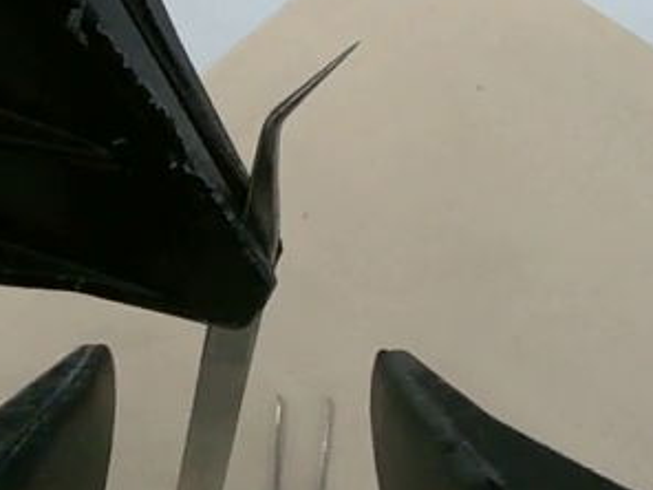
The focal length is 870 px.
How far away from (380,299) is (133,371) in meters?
0.110

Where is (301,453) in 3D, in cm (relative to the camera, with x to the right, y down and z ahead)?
(-1.0, 8.3, 34.7)

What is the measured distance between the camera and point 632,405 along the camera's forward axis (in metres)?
0.343

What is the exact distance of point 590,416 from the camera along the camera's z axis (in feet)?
1.124

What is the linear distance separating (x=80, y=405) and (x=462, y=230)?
281 millimetres

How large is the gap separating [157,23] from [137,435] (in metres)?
0.269

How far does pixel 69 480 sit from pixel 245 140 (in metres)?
0.313

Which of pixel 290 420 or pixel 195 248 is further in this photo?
pixel 290 420

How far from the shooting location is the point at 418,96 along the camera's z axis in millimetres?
413

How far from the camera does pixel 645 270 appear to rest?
0.365 m

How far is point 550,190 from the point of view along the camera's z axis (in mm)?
385

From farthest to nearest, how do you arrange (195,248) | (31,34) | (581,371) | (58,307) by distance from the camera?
(58,307), (581,371), (195,248), (31,34)

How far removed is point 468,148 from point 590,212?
0.059 meters

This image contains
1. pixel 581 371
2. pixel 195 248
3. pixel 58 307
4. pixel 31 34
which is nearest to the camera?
pixel 31 34

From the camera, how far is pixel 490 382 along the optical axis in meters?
0.352

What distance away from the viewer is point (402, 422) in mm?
114

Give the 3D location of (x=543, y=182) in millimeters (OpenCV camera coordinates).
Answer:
(94, -27, 388)

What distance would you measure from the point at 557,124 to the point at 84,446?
0.320m

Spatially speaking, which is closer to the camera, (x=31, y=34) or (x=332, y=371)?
(x=31, y=34)

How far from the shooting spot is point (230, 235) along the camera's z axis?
0.126 meters

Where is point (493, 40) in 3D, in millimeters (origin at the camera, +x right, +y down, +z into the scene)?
(78, -97, 422)

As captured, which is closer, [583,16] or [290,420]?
[290,420]

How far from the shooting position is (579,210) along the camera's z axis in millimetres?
380
